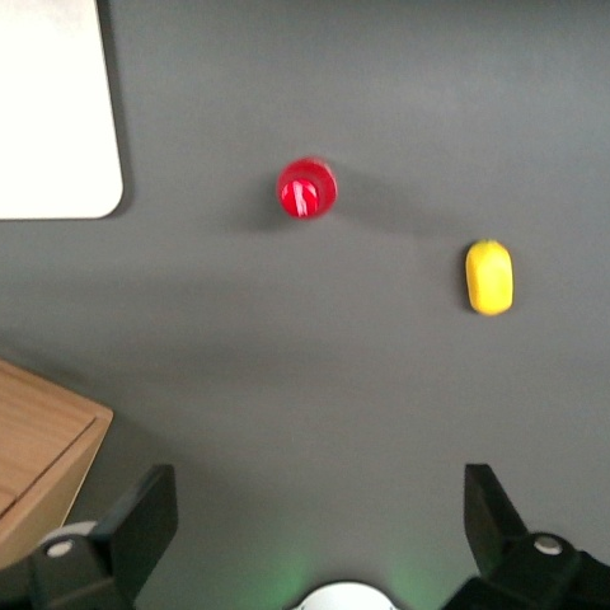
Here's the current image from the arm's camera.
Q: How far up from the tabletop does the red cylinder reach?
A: 179 mm
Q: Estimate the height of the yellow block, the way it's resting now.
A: 45 mm
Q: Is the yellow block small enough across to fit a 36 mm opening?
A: nope
